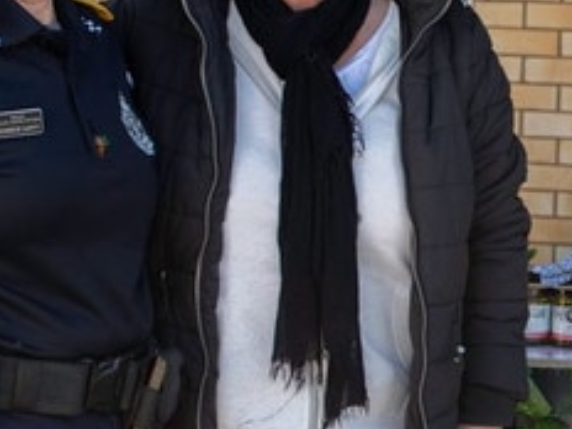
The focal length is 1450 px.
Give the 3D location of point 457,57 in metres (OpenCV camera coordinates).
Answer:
(0.28, -0.25, 2.33)

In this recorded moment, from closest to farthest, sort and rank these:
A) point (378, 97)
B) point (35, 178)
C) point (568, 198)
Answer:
point (35, 178) → point (378, 97) → point (568, 198)

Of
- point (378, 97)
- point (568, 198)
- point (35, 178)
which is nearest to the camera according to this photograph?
point (35, 178)

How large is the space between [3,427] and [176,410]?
1.09ft

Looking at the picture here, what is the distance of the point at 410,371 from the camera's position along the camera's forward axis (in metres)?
2.32

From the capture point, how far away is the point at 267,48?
230 cm

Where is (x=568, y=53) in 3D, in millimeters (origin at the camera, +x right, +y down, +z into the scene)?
(1000, -572, 5084)

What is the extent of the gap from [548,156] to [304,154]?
10.2 ft

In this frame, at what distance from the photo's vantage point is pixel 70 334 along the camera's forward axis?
6.65 ft

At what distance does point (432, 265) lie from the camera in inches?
89.1

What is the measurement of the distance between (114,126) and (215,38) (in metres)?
0.25

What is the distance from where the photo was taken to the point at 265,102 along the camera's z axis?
228 centimetres

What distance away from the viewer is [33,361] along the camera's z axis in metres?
2.01

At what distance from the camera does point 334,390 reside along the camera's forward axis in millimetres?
2258

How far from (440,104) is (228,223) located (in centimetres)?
38

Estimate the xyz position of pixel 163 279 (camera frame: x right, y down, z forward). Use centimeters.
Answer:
(-19, 10, 227)

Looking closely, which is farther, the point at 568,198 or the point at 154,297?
the point at 568,198

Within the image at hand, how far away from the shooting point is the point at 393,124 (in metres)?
2.30

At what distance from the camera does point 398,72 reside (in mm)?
2318

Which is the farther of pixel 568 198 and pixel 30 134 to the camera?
pixel 568 198

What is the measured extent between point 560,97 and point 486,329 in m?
2.83

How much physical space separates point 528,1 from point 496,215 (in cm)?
283

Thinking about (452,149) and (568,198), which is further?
(568,198)
